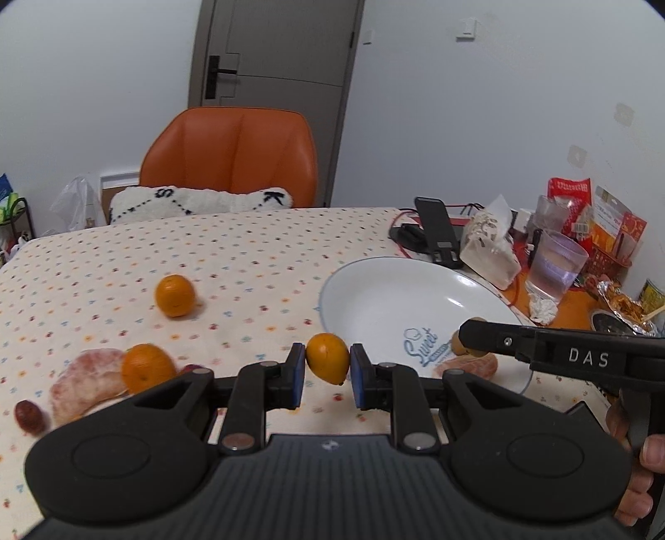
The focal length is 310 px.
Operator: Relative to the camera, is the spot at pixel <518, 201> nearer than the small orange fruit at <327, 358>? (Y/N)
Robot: N
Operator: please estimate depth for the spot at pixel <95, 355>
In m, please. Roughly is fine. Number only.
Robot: 0.18
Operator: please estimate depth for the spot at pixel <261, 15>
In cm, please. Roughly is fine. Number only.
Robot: 113
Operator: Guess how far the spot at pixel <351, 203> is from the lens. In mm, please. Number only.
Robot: 1712
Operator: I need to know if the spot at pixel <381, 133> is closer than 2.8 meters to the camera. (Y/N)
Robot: Y
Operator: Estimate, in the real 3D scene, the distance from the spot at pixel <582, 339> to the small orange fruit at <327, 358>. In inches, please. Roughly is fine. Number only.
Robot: 5
